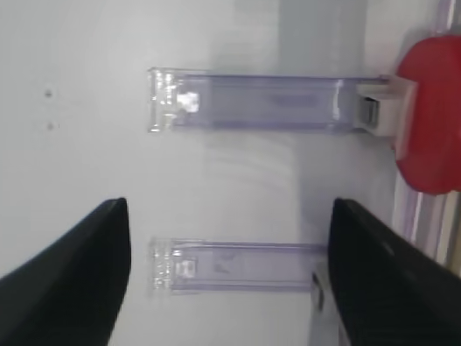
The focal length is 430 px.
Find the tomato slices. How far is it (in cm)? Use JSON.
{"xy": [458, 113], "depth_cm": 18.6}
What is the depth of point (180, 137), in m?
0.271
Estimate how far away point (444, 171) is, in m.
0.196
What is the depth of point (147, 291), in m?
0.296
